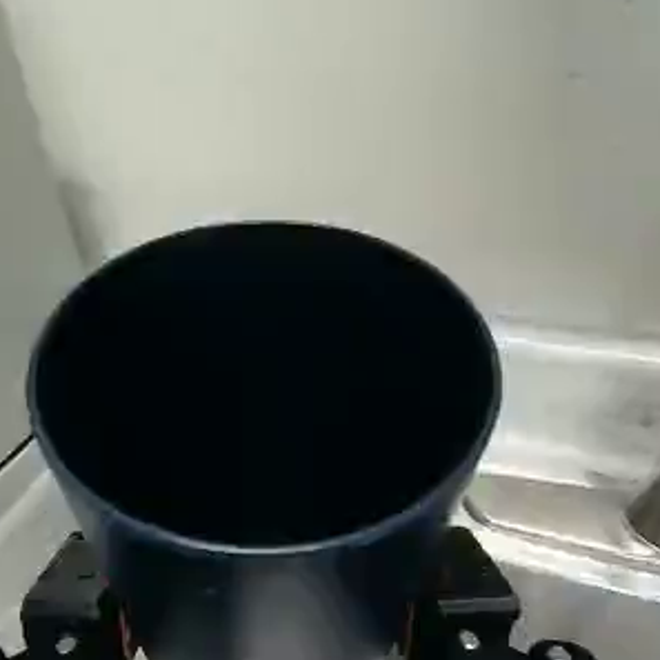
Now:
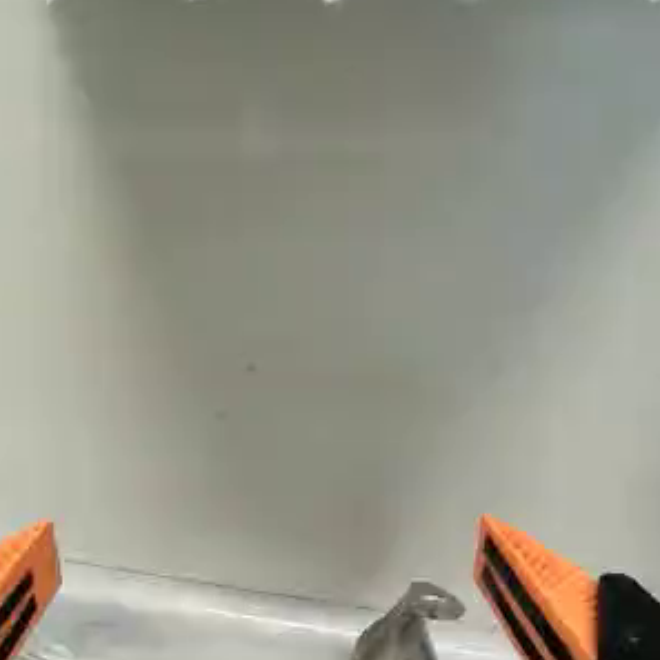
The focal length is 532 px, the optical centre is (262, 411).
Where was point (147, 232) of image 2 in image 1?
out of view
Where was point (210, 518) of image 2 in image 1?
[513, 225]
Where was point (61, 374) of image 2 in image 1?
[387, 39]
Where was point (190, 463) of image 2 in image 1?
[510, 148]
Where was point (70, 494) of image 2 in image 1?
[356, 207]
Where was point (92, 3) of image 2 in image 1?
out of view
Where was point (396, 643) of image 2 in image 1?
out of view
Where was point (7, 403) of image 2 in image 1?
[316, 89]
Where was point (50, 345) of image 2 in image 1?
out of view
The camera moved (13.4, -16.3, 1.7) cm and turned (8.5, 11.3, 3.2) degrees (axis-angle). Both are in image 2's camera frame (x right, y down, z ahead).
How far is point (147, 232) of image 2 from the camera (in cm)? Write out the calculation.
In image 1: out of view, so can't triangulate
Estimated depth ≈ 29.9 cm
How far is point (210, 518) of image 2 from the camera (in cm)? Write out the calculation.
In image 1: (513, 225)
Lens distortion: small
With the camera's turn undone = (513, 225) rotated by (-8.5, -11.3, -3.2) degrees = (380, 310)
Disparity in y = 310 − 518 = -208 px
Pixels from centre = 310 − 411 = -101 px
Depth = (focal length × move down − pixels from centre × move ahead) ÷ disparity = (532 × (-16.3) − (-101) × 1.7) ÷ (-208) = (-8671.6 − (-171.7)) ÷ (-208) = -8499.9 ÷ (-208) = 40.9 cm
